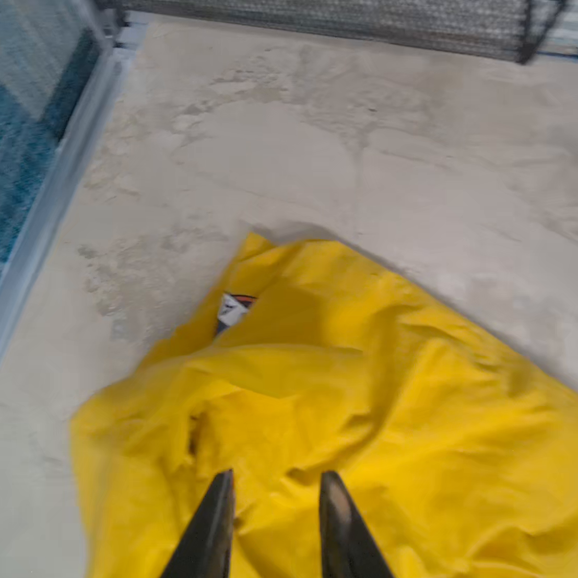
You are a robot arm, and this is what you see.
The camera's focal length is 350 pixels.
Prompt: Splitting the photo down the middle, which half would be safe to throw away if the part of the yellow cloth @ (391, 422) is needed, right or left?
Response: Left

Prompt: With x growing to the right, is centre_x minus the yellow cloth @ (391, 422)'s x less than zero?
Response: Yes

